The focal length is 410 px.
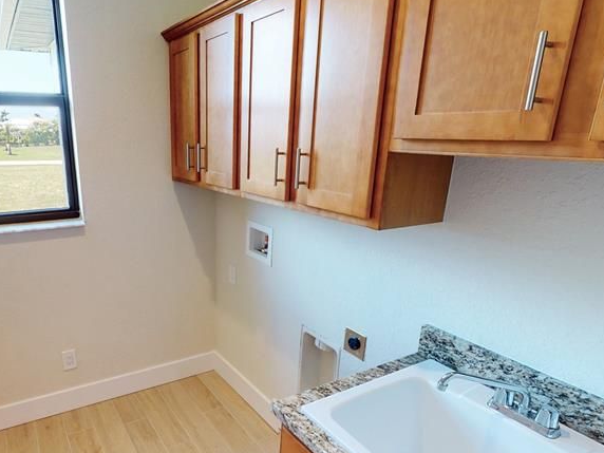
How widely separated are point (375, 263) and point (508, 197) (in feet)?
1.72

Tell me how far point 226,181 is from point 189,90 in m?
0.57

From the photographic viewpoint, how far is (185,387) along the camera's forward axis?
2525 mm

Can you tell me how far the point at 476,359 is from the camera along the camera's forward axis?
1345 mm

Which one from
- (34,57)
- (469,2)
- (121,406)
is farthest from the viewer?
(121,406)

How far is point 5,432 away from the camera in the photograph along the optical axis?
190 cm

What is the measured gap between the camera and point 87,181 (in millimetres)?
2001

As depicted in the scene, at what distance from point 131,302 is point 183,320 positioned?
39cm

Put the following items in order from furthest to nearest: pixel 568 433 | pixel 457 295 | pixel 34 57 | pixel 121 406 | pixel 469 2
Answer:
pixel 121 406 > pixel 34 57 > pixel 457 295 > pixel 568 433 > pixel 469 2

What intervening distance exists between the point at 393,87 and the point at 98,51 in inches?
62.7

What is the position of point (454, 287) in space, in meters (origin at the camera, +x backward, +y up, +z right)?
(-1.40, -0.20, 0.45)

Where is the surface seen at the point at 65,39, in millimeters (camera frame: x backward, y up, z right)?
(-1844, 912, -1156)

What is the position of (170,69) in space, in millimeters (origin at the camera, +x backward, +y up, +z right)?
(-2151, 844, -727)

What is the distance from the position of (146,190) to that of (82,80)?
0.65m

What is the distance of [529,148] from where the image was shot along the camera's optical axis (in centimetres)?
90

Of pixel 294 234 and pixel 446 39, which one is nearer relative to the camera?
pixel 446 39

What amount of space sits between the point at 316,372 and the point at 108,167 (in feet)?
5.06

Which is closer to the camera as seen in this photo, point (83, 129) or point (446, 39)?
point (446, 39)

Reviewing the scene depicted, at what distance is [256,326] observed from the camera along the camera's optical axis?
2341 millimetres

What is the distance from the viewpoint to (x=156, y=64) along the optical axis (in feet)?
7.02

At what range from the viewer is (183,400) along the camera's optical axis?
2.38 metres

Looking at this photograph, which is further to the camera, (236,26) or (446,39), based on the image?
(236,26)

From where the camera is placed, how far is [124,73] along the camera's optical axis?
2043 mm
